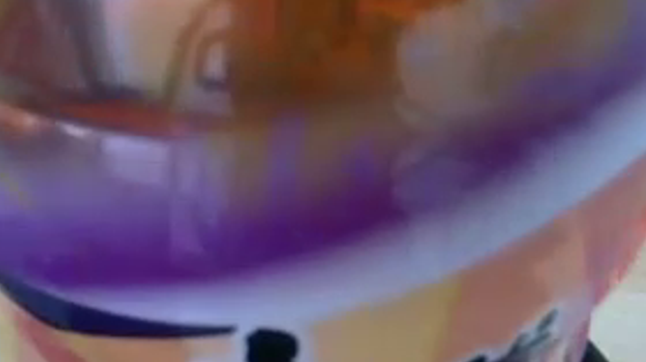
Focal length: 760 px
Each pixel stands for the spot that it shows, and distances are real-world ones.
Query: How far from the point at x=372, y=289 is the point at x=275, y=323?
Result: 0.008 meters
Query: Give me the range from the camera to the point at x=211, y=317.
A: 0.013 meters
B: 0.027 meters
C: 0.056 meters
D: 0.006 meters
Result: C
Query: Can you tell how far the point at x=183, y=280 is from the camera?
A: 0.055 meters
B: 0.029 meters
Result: A
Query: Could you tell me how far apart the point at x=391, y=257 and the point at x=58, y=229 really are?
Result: 0.025 meters
